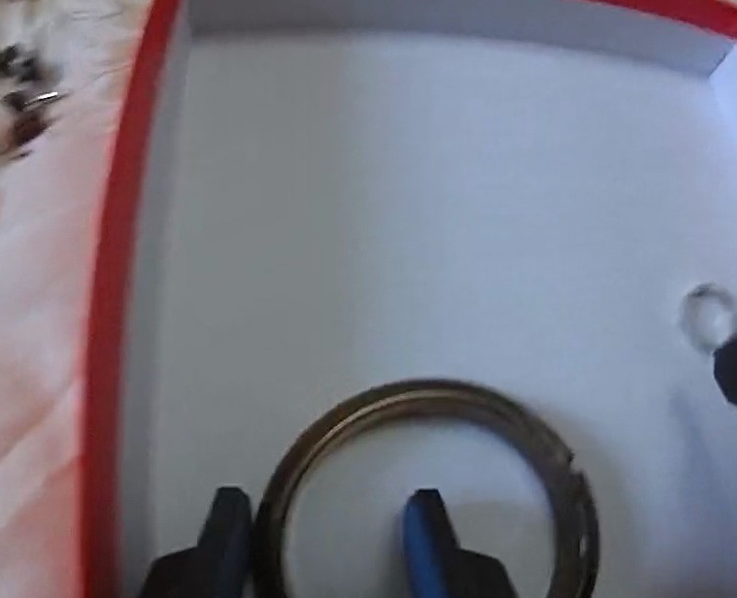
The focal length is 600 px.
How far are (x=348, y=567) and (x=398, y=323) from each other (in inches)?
2.22

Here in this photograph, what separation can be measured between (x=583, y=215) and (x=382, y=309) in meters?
0.070

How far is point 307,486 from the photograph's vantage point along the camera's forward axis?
12.0 centimetres

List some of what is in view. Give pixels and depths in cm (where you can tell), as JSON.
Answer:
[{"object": "dark bangle", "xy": [570, 502]}, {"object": "red box", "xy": [123, 239], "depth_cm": 11.3}]

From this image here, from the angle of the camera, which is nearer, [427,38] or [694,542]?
[694,542]

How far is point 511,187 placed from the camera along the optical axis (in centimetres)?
16.5

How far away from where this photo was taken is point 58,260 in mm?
138

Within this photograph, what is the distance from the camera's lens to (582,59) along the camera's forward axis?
7.81 inches

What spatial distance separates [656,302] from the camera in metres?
0.156

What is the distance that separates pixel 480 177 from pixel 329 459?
9.0 cm

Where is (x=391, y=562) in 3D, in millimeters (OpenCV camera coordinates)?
(5, 54, 115)

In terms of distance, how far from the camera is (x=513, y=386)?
0.135 m

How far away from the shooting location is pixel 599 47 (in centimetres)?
19.4

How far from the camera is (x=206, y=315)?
5.23 inches

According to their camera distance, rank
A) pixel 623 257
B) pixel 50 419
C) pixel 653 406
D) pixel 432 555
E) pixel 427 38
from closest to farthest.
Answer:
pixel 432 555, pixel 50 419, pixel 653 406, pixel 623 257, pixel 427 38

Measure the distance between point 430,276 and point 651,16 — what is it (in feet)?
0.443

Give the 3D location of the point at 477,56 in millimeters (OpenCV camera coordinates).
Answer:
(38, -83, 191)
